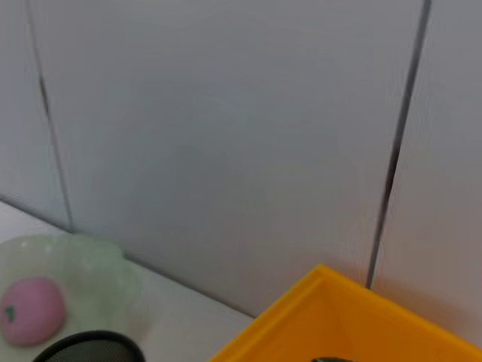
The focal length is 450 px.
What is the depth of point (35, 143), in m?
0.586
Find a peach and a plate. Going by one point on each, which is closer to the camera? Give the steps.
Peach: at (31, 311), depth ≈ 44.2 cm
Plate: at (76, 267), depth ≈ 52.5 cm
Comparison: 44.2 < 52.5
Closer: peach
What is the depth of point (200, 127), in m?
0.423
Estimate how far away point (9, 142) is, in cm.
61.9
